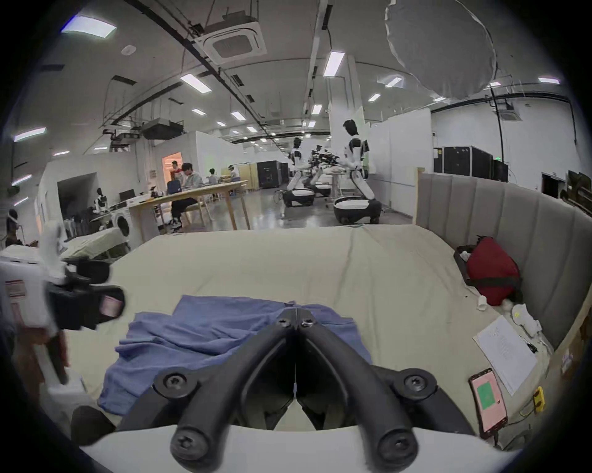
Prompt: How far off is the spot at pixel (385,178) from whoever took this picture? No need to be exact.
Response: 118 in

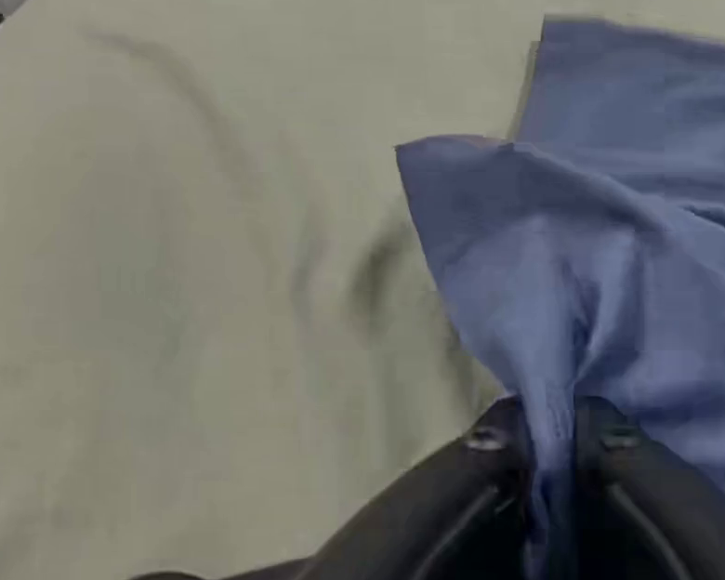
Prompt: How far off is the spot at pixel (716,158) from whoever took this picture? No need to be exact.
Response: 8 in

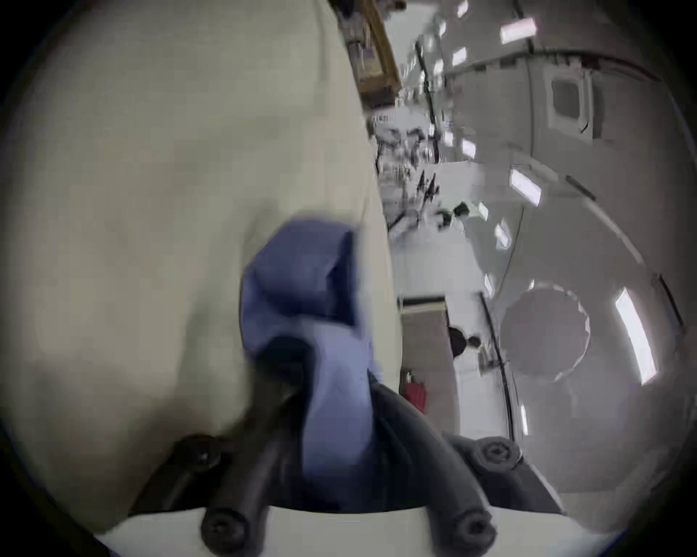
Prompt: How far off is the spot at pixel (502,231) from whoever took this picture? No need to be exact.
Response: 253 in

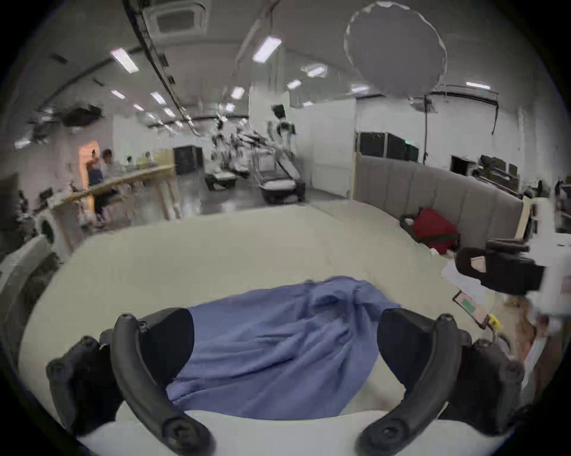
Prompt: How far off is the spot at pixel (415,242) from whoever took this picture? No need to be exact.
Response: 25 in

